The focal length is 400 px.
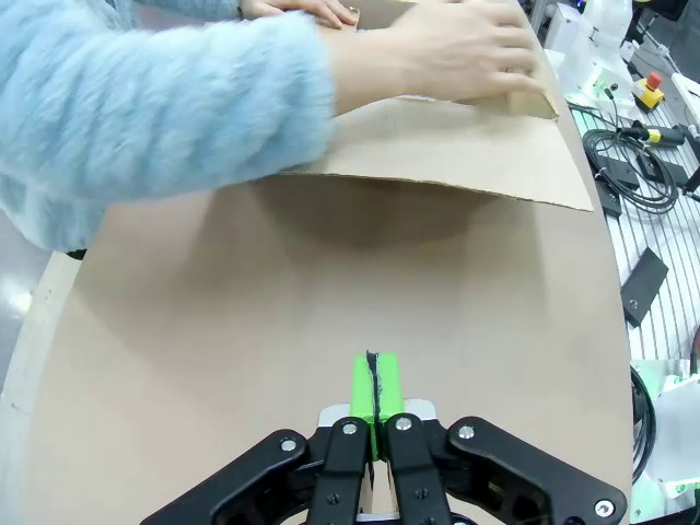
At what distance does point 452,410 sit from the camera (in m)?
0.312

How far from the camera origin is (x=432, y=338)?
0.343m

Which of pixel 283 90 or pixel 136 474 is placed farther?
pixel 136 474

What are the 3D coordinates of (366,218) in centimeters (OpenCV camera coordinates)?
(1.9, -5.1, 40.4)

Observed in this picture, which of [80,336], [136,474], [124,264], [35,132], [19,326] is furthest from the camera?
[19,326]

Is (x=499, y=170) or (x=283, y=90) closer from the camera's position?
(x=283, y=90)

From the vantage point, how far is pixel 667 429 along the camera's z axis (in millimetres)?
358

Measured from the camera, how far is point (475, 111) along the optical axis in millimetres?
337

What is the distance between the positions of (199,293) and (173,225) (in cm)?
9.3

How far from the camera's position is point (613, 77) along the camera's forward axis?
2.279ft

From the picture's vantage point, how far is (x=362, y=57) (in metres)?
0.241

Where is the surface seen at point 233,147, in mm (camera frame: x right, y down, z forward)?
(-69, -73, 225)

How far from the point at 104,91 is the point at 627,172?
2.740 feet

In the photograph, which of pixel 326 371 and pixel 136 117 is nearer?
pixel 136 117

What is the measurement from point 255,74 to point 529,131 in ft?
0.813

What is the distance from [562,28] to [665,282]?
1.829 meters

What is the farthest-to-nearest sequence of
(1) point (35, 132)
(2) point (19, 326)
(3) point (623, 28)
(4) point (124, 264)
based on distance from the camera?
(2) point (19, 326) → (3) point (623, 28) → (4) point (124, 264) → (1) point (35, 132)

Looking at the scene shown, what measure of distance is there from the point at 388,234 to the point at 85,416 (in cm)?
35.2

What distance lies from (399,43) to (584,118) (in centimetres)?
70.8

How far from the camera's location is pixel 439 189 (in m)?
0.424

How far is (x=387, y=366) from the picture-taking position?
13.5 centimetres

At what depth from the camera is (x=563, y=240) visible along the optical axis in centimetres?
39.5

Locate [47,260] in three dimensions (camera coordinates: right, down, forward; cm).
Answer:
(-134.7, -3.1, 141.3)
